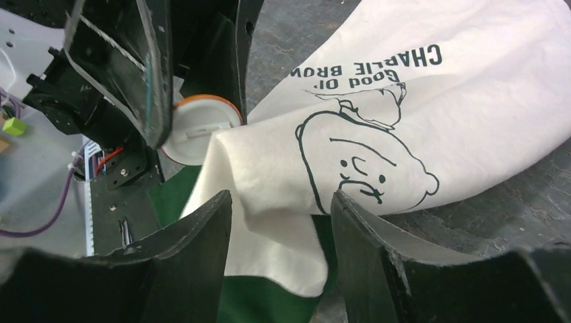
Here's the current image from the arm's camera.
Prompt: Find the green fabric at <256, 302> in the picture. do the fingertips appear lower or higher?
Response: higher

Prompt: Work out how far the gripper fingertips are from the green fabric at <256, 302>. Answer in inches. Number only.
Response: 6.4

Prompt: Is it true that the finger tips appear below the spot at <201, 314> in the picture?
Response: no

